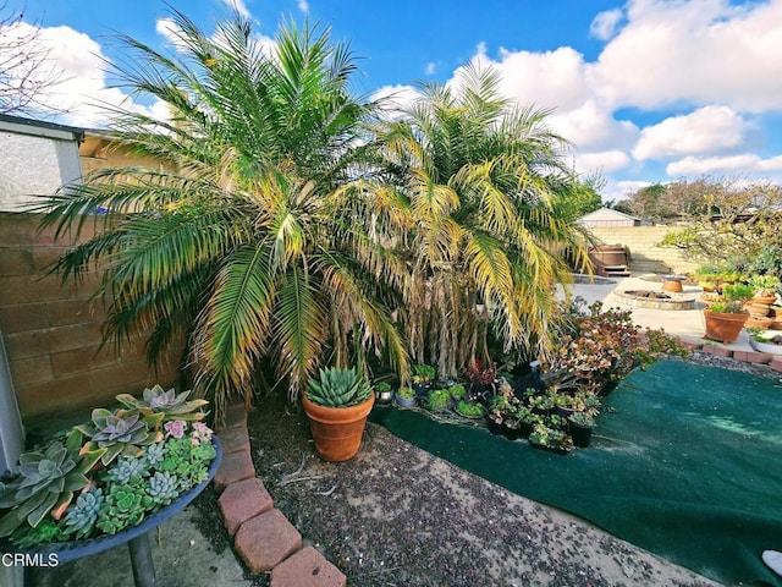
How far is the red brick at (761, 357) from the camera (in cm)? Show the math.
Edges: (746, 354), (773, 358)
Actual size ≈ 36.2 cm
Apparent size = √((773 − 746)² + (358 − 354)²) = 27 px
Focal length ≈ 320 px
Distance = focal length × actual size ÷ apparent size = 320 × 36.2 ÷ 27 = 429.0 cm
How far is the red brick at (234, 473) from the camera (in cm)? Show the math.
Edges: (213, 480), (253, 463)
Actual size ≈ 27.2 cm
Apparent size = √((253 − 213)² + (480 − 463)²) = 43 px
Distance = focal length × actual size ÷ apparent size = 320 × 27.2 ÷ 43 = 202.4 cm
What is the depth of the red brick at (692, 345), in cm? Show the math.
Edges: (679, 342), (703, 345)
Actual size ≈ 35.0 cm
Apparent size = √((703 − 679)² + (345 − 342)²) = 24 px
Distance = focal length × actual size ÷ apparent size = 320 × 35.0 ÷ 24 = 466.7 cm
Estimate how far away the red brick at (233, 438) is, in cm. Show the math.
Edges: (220, 442), (249, 436)
Actual size ≈ 20.8 cm
Apparent size = √((249 − 220)² + (442 − 436)²) = 30 px
Distance = focal length × actual size ÷ apparent size = 320 × 20.8 ÷ 30 = 221.9 cm
